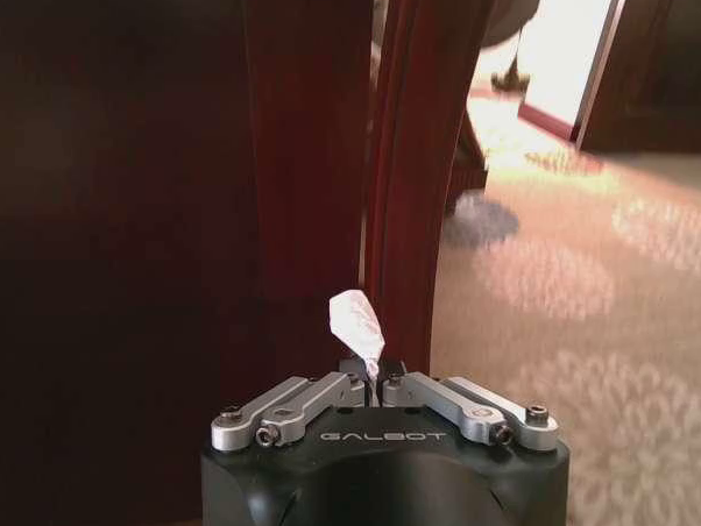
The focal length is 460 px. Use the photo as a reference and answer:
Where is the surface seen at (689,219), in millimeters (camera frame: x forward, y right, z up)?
(1346, 1007, 130)

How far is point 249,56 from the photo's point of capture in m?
0.639

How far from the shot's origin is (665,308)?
3.195ft

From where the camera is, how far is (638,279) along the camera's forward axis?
106.7 cm

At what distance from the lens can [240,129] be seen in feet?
2.250

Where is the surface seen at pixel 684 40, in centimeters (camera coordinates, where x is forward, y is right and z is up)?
(159.4, 117.0, 78.3)

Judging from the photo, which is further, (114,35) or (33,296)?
(33,296)

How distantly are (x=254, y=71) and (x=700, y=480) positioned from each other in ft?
2.811

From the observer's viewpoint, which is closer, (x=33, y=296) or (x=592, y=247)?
(x=33, y=296)

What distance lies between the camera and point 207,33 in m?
0.615

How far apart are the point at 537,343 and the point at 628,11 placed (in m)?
1.355

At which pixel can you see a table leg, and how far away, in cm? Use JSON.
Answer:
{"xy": [415, 165], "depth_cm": 37.8}

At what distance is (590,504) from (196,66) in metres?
0.805

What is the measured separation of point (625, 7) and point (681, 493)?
1577mm

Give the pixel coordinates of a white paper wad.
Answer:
(356, 320)

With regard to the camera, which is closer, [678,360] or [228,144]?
[228,144]

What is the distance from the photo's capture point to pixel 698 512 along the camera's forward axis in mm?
600

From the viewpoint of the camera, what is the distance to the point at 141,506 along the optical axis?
56.7cm

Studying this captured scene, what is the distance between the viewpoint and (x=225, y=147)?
2.278 ft
